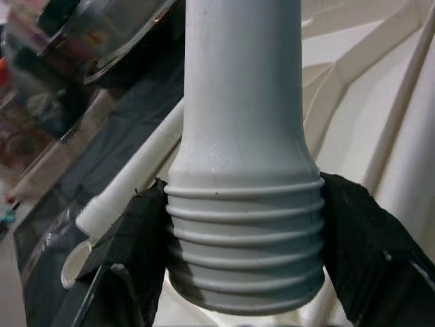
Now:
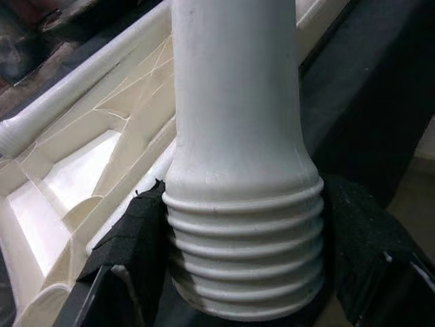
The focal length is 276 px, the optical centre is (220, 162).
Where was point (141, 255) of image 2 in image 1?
on the gripper
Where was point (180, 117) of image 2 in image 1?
moved
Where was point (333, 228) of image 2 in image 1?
on the gripper
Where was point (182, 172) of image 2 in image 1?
moved
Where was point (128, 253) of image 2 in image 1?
on the gripper
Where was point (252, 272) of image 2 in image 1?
moved
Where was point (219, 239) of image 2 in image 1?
moved
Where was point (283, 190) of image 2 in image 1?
moved
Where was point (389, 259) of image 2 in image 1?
on the gripper
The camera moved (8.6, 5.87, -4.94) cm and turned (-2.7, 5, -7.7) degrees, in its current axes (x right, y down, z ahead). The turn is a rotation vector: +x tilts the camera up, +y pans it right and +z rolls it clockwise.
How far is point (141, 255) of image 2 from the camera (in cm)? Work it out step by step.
Match in image 1: it moves with the camera, so can't triangulate
Estimated depth ≈ 6.5 cm
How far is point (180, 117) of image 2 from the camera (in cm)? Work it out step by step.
Match in image 1: it moved, so can't triangulate
Estimated depth ≈ 7.8 cm
